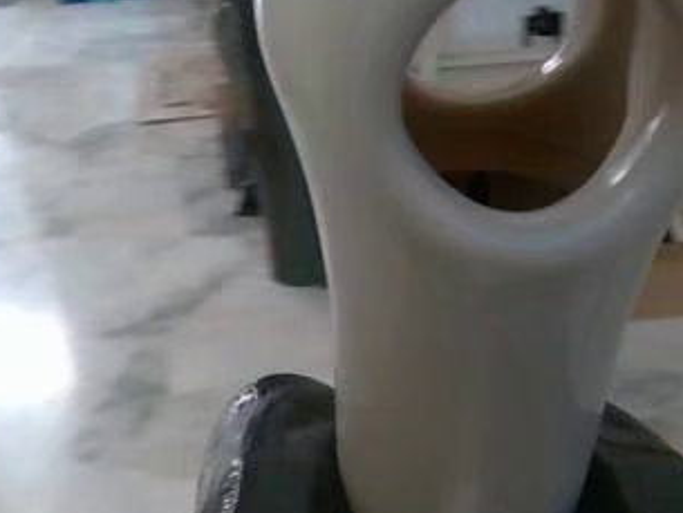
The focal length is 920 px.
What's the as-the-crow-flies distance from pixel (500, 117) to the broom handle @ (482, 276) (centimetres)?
1.7 cm
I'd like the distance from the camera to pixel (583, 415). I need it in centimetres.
6.6 cm
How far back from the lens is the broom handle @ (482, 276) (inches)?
2.3 in
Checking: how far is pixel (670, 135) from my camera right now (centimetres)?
5.9 cm
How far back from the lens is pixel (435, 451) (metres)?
0.065 m
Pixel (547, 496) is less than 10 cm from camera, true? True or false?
true
